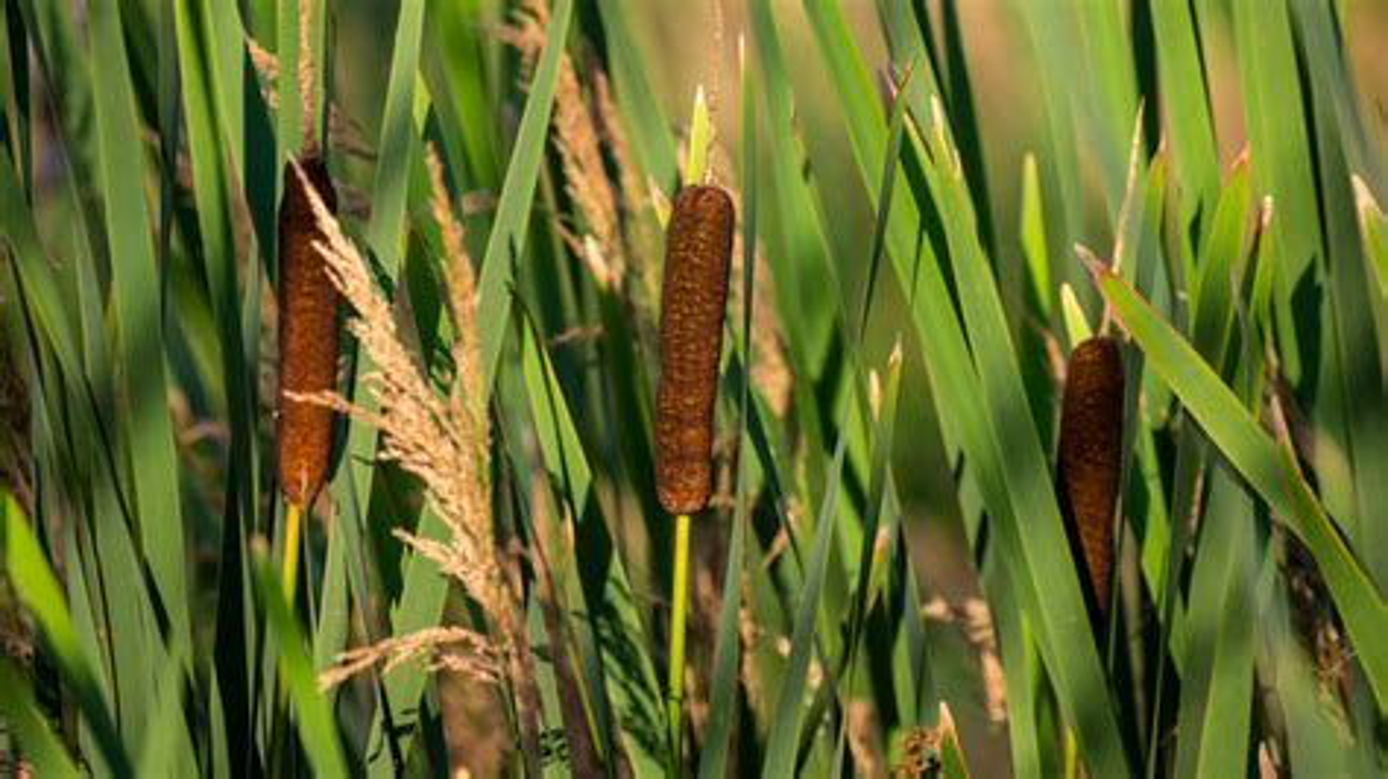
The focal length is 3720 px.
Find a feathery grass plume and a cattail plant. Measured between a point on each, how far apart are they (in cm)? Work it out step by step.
Feathery grass plume: at (478, 426), depth ≈ 157.2 cm
Cattail plant: at (692, 385), depth ≈ 166.1 cm
Difference in the image plane ≈ 9.2 cm
Depth difference = 166.1 - 157.2 = 8.9 cm
Straight-line distance = √(difference in the image plane² + depth difference²) = √(9.2² + 8.9²) = 12.8 cm
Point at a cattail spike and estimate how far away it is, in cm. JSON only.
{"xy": [303, 335], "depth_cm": 165.1}
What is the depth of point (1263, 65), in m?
1.765
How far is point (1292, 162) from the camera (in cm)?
178.0
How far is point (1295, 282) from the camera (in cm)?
181.5
